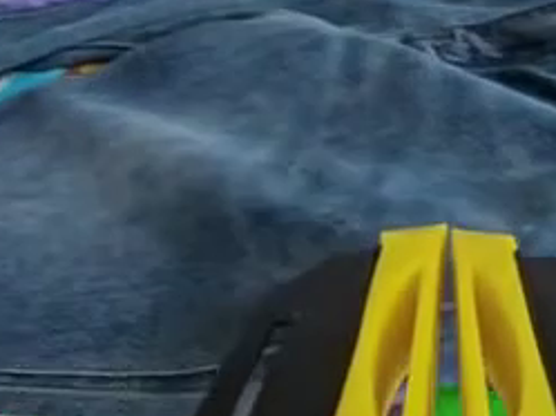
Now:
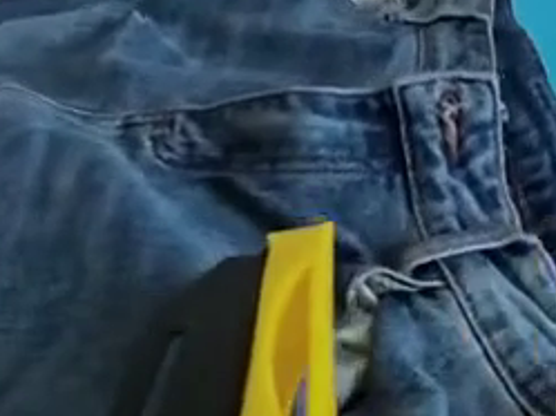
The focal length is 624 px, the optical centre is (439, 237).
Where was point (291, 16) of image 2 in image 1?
out of view
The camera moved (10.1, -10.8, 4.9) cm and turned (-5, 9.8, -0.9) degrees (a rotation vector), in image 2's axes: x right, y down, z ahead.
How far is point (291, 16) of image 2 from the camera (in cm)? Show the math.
In image 1: out of view, so can't triangulate
Depth ~ 44.9 cm
